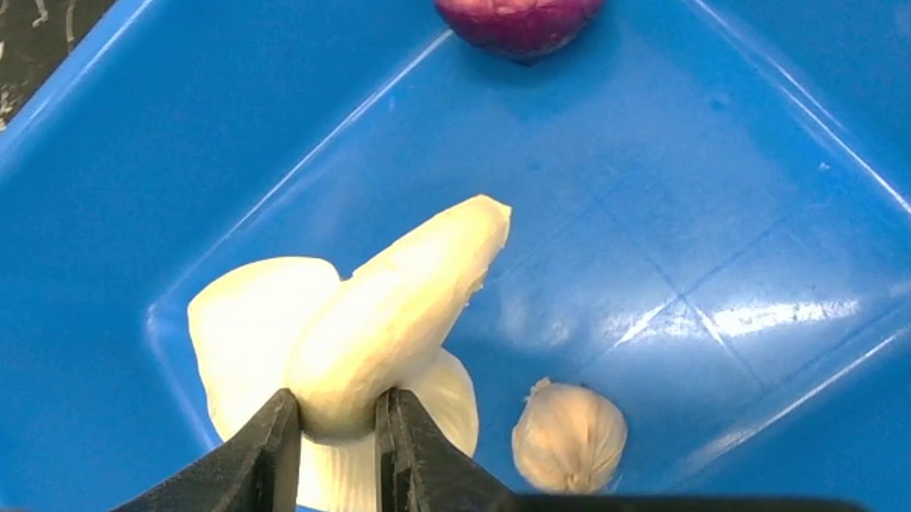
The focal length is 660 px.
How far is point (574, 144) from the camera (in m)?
0.30
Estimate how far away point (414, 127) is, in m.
0.33
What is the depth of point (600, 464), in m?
0.25
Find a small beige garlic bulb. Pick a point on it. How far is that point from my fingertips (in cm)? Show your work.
Where the fingertips would meet: pixel (339, 401), depth ≈ 14.9 cm
Small beige garlic bulb: pixel (568, 434), depth ≈ 25.3 cm
Ahead = object depth - fingertip depth = 25.3 - 14.9 = 10.4 cm
Right of the fingertips ≈ 8.3 cm
Down from the fingertips ≈ 2.5 cm
Distance = √(ahead² + right² + down²) = √(10.4² + 8.3² + 2.5²) = 13.5 cm
